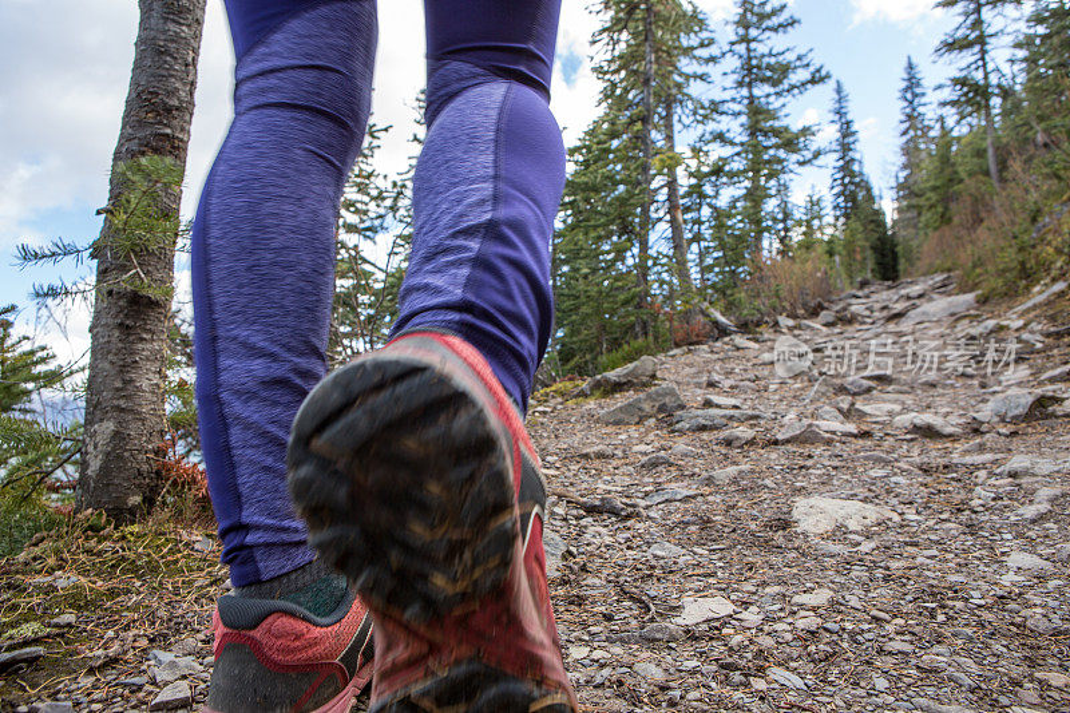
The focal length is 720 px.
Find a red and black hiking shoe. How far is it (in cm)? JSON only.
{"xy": [288, 657], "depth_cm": 39.3}
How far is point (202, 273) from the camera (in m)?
0.399
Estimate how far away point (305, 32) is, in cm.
41.4
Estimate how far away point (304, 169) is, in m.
0.413
